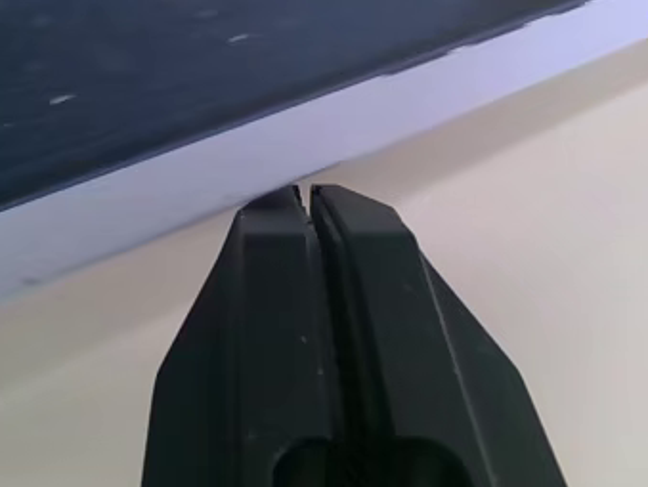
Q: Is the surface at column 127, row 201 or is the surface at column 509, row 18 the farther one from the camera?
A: I'd go with the surface at column 509, row 18.
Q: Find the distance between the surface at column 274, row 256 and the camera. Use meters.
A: It's roughly 0.07 meters from the lens.
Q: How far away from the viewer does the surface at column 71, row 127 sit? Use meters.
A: I'd estimate 0.08 meters.
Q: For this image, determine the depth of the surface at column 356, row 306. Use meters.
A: Around 0.07 meters.
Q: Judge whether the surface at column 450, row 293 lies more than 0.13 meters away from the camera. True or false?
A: false
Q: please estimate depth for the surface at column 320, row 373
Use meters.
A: Roughly 0.07 meters from the viewpoint.
